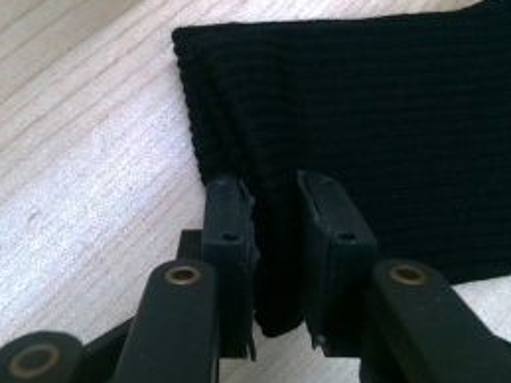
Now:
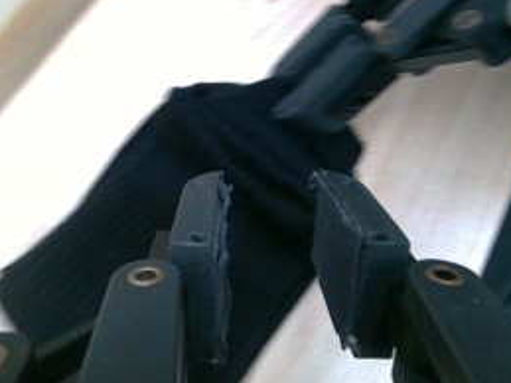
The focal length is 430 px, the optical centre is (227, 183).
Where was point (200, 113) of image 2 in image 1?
moved
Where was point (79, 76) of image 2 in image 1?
out of view
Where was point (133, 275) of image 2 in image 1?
on the gripper
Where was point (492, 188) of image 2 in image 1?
out of view
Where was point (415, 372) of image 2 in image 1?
on the gripper
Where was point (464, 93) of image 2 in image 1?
out of view
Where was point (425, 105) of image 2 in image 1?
out of view
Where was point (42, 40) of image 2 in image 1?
out of view
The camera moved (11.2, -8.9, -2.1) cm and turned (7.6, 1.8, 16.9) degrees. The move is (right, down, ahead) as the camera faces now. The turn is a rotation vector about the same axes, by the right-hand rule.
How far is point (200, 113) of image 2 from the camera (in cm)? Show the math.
Same point in image 1: it moved, so can't triangulate
Depth ≈ 16.2 cm
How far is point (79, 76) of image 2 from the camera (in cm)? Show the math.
Same point in image 1: out of view, so can't triangulate
Depth ≈ 18.4 cm
